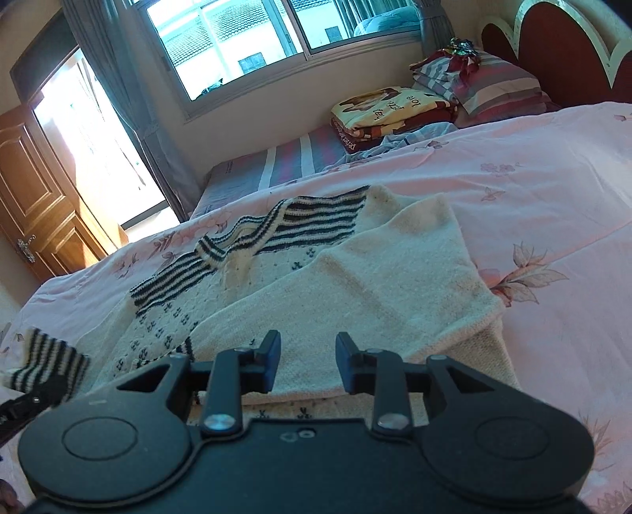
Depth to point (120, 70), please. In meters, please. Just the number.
1.155
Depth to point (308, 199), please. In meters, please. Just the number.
0.347
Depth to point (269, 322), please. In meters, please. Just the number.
0.241
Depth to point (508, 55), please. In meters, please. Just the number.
1.031
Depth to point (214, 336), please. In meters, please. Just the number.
0.245
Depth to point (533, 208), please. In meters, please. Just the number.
0.226
